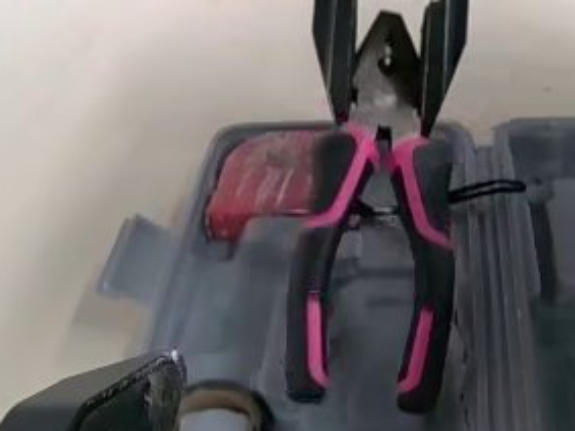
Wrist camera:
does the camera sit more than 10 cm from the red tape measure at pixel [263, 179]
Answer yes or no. Yes
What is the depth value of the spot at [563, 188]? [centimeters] The depth is 32.1 cm.
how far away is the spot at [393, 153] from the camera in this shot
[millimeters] The depth is 311 mm.
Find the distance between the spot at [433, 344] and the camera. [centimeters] It's about 25.4 cm away.
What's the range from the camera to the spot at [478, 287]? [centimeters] Close to 28.1 cm.
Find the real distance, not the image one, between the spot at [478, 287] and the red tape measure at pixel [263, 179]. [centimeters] About 11.2 cm apart.
